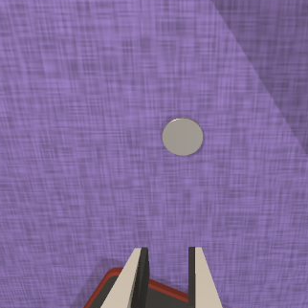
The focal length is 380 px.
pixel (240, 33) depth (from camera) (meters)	0.200
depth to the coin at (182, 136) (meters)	0.228
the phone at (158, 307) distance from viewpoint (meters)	0.289
